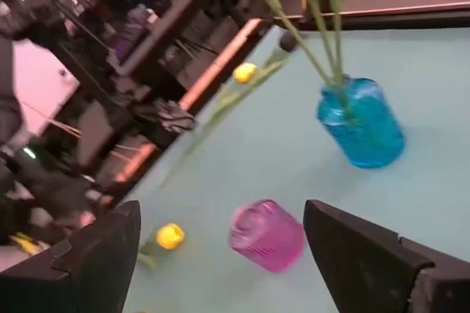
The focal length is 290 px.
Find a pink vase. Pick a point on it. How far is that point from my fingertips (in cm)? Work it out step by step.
Where the fingertips would meet: at (229, 213), depth: about 10.9 cm
Pink vase: at (266, 235), depth: about 30.3 cm
Forward = object depth - fingertip depth = 30.3 - 10.9 = 19.4 cm
Right of the fingertips: about 5.7 cm
Down from the fingertips: about 5.7 cm
Straight-line distance = sqrt(forward^2 + right^2 + down^2) = sqrt(19.4^2 + 5.7^2 + 5.7^2) = 21.0 cm
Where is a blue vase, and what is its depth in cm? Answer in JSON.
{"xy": [362, 126], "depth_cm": 29.2}
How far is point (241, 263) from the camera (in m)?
0.381
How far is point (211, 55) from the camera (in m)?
3.177
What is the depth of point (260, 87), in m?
0.580
